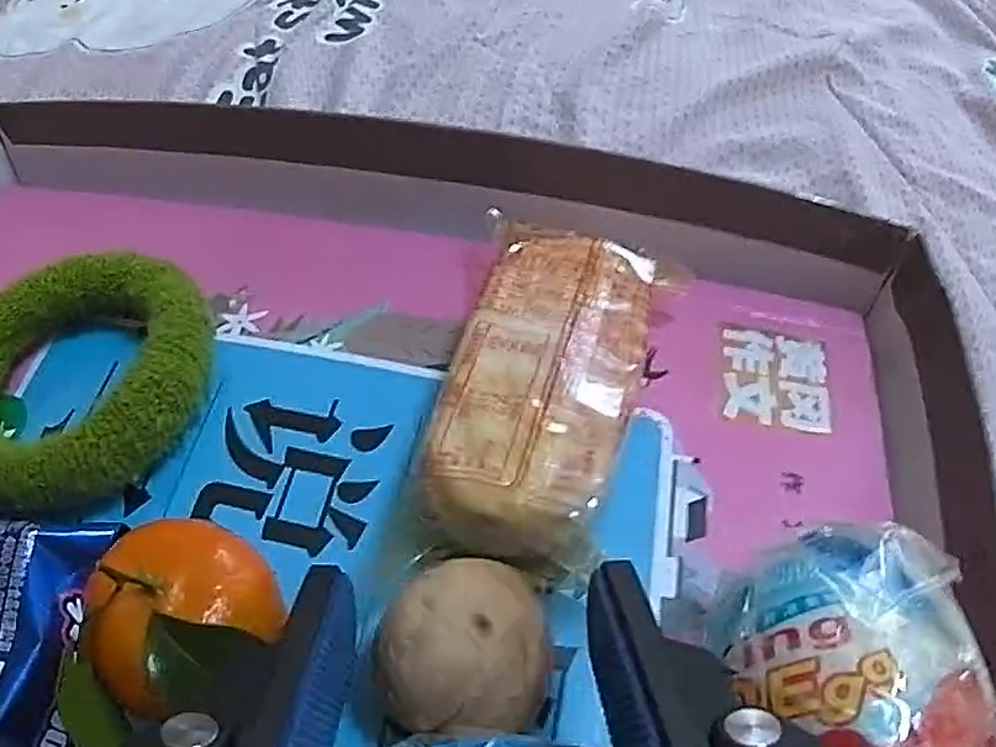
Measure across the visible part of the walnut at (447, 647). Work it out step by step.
Actual size ≈ 3.0 cm
Edge pixels: (375, 647), (553, 647)
Size in the image = 553 - 375 = 178 px
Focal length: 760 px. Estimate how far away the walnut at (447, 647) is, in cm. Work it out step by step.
Distance = focal length * actual size / size in the image = 760 * 3.0 / 178 = 12.8 cm
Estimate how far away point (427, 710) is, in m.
0.116
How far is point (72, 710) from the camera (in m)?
0.107
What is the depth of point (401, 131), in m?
0.197
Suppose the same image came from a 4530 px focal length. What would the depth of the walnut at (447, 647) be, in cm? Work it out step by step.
Distance = focal length * actual size / size in the image = 4530 * 3.0 / 178 = 76.3 cm
